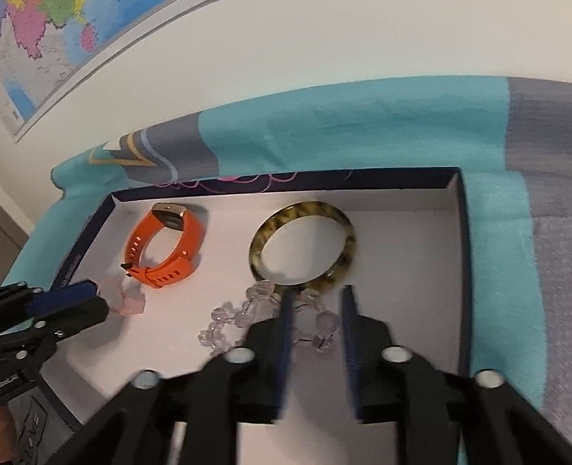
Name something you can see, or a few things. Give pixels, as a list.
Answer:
- bangle (302, 246)
- crystal bracelet (237, 316)
- watch (167, 246)

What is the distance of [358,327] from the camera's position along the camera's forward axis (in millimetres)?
90

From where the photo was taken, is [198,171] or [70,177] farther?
[70,177]

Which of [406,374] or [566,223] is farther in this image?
[566,223]

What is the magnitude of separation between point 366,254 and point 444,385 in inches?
4.00

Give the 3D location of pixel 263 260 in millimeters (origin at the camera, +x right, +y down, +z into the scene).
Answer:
(-13, 17, 181)

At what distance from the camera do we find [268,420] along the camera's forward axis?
66 mm

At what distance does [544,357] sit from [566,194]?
3.98 inches

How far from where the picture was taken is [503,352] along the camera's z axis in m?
0.100

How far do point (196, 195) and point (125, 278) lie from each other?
0.089 meters

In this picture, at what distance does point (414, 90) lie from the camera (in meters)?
0.177

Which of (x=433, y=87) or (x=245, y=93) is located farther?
(x=245, y=93)

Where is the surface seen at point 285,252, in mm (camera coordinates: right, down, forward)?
(0, 11, 178)

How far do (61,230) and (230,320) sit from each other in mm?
354

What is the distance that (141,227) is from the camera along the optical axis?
9.00 inches

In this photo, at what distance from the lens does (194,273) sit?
0.640ft

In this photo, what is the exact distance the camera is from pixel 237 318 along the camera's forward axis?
16.1cm

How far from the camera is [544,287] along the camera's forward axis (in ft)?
0.345
